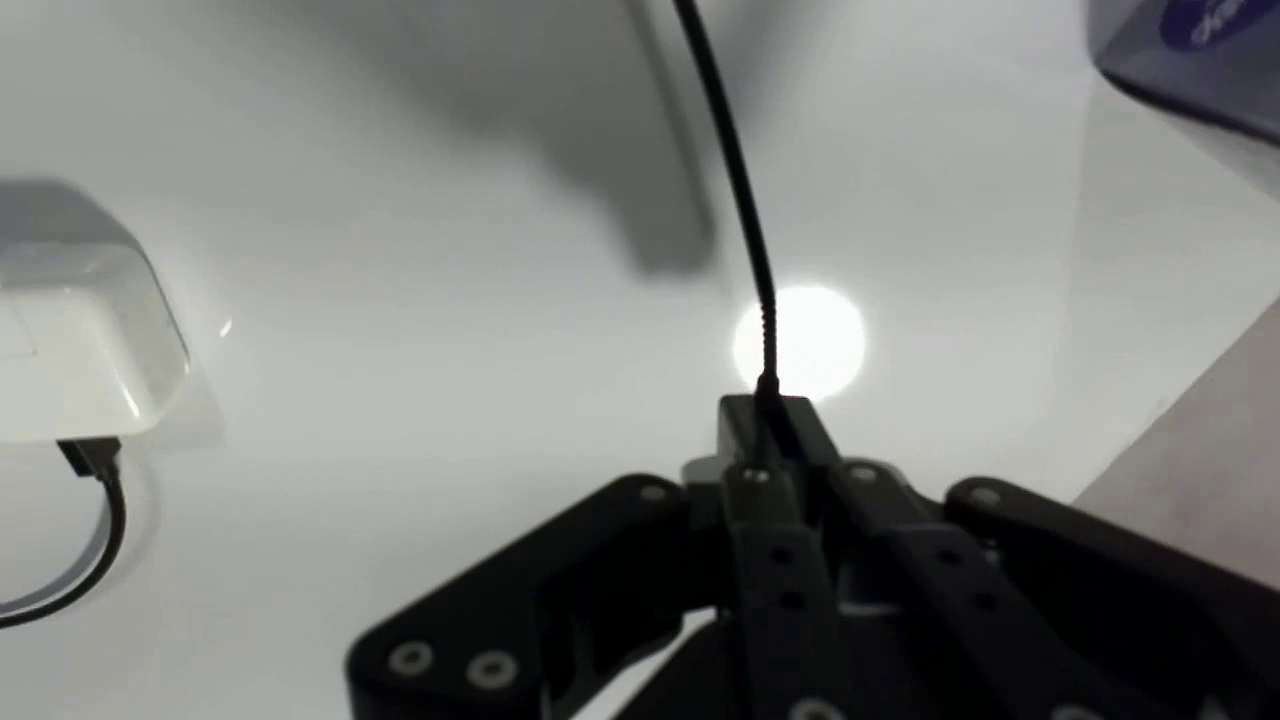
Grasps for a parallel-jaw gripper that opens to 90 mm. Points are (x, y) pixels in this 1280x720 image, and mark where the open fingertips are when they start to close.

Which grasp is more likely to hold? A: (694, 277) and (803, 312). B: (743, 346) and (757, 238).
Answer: A

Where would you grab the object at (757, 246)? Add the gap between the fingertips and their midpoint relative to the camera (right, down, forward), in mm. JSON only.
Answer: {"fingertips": [[713, 294], [805, 251]], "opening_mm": 27, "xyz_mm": [31, -24, 196]}

